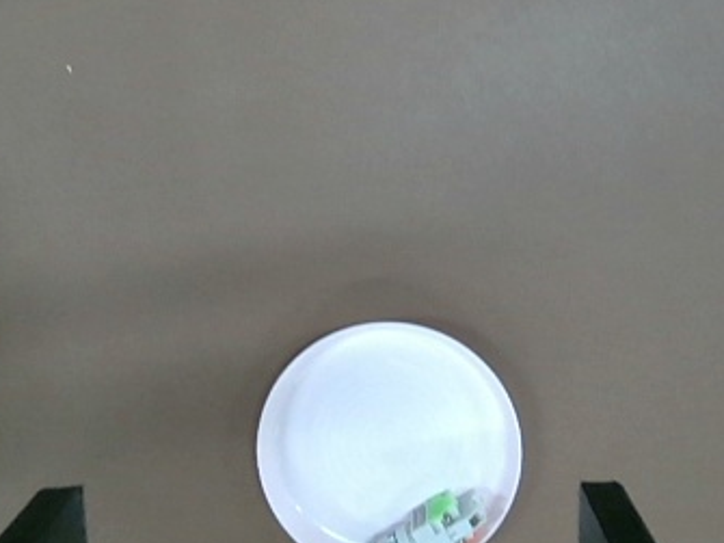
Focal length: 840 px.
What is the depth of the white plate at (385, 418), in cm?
58.9
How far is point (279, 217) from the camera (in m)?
0.589
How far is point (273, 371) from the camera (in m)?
0.597
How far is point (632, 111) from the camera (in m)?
0.575
